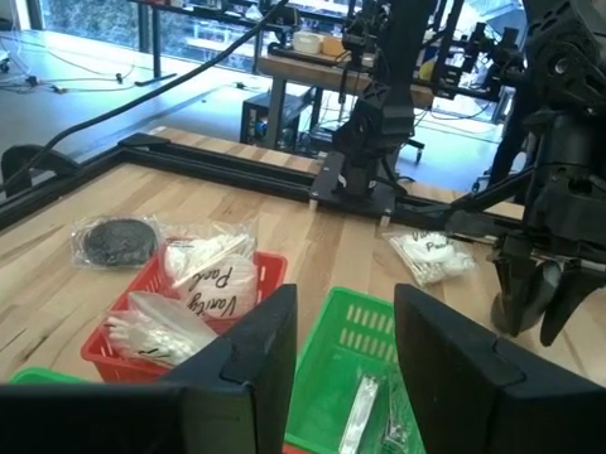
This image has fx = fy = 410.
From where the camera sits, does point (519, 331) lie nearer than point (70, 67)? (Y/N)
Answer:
Y
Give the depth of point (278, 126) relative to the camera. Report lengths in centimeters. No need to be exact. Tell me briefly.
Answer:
Looks like 201 centimetres.
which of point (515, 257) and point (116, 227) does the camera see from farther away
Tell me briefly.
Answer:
Point (116, 227) lies farther out.
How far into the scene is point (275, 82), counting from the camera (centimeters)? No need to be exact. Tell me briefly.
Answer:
It's about 190 centimetres away.
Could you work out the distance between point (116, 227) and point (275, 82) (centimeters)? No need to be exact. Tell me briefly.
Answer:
Somewhere around 158 centimetres.
